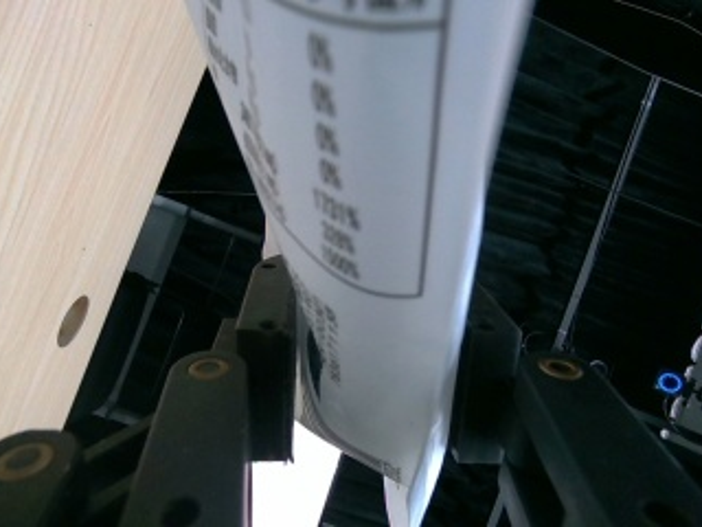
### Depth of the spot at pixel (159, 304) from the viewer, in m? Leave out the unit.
1.488

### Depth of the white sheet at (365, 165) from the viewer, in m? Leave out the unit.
0.052

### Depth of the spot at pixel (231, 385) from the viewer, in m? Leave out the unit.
0.068

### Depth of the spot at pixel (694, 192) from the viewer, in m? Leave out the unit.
2.344

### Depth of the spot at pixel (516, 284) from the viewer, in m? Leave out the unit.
2.362

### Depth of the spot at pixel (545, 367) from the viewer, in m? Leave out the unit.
0.077

